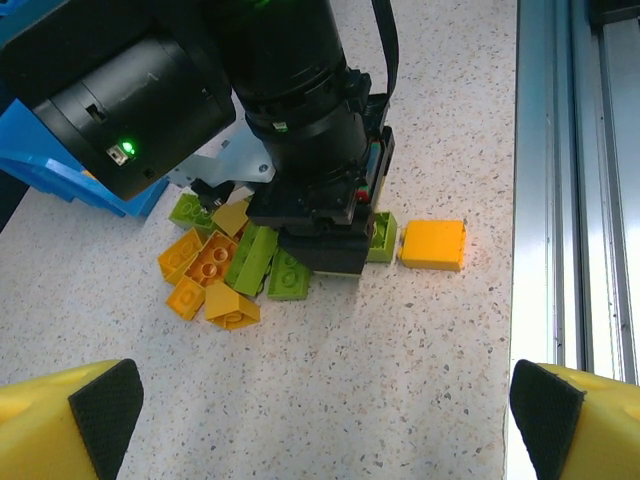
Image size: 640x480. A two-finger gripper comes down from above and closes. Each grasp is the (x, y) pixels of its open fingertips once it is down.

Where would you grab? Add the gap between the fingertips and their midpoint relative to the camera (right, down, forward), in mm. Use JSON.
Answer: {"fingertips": [[428, 284], [440, 215]], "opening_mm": 55, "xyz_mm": [81, 6, 276]}

